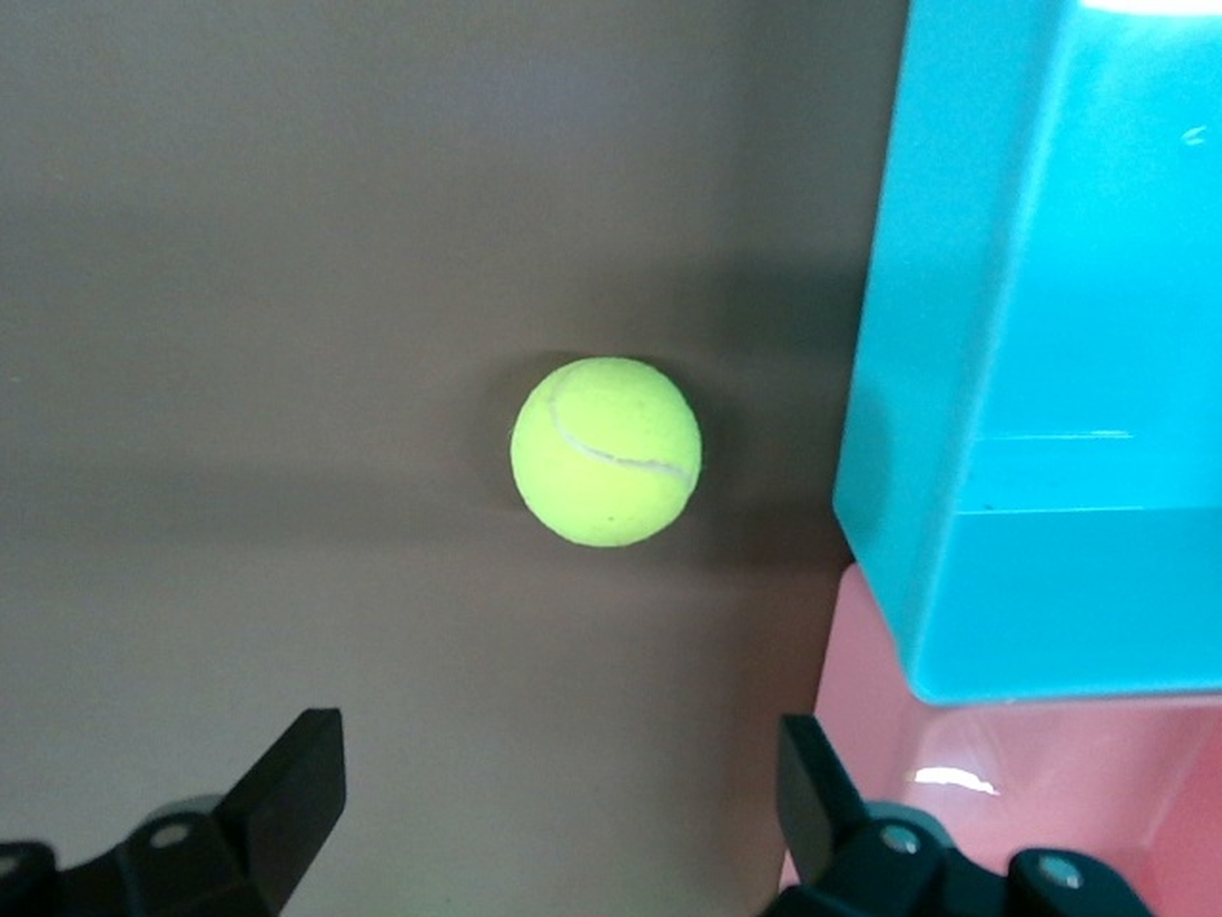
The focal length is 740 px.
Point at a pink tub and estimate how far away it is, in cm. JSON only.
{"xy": [993, 803], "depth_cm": 40.3}
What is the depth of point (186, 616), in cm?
31.9
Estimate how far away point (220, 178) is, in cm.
24.9
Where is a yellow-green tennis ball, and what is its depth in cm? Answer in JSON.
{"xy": [606, 451], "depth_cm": 24.4}
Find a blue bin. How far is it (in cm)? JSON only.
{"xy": [1032, 383], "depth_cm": 30.7}
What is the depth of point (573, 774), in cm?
37.7
